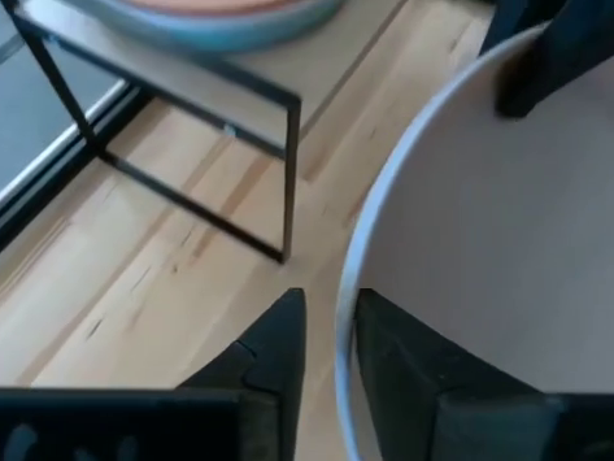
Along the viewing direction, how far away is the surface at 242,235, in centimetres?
35.5 centimetres
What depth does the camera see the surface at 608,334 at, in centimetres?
15.9 centimetres
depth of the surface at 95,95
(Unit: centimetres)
39.4 centimetres
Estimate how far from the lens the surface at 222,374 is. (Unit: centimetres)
6.2 centimetres
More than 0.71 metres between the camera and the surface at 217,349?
no
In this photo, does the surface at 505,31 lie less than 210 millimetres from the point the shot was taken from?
yes
